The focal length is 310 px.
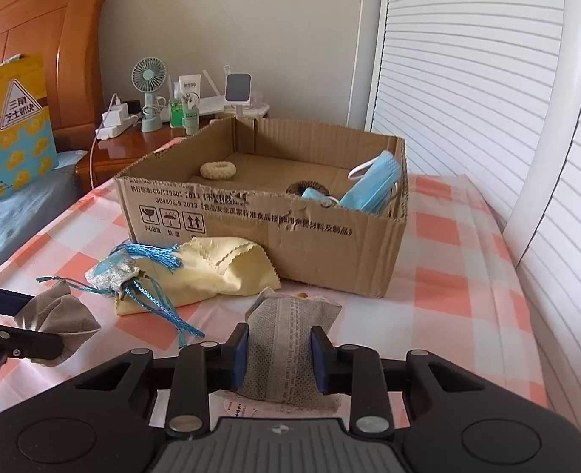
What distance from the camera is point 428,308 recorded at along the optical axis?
249 millimetres

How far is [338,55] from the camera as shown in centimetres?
90.9

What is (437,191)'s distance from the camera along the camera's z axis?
0.433 metres

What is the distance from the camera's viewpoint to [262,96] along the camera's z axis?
3.201 ft

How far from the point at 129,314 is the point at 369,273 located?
0.634 ft

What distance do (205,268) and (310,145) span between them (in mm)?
272

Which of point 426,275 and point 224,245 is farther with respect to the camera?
point 426,275

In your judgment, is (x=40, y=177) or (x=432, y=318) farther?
(x=40, y=177)

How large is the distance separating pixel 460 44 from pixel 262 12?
62.4cm

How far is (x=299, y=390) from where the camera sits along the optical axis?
12.3 cm

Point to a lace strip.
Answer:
(291, 341)

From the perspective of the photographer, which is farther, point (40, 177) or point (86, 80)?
point (86, 80)

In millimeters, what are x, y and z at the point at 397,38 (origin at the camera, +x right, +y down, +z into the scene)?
(303, -563, 734)

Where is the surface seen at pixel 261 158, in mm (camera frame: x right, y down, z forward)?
(-43, -118, 465)

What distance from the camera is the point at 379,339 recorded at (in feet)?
0.732

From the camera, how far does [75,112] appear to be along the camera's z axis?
0.702 m

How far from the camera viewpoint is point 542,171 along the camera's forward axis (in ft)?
0.963

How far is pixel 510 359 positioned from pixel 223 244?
25.5 cm
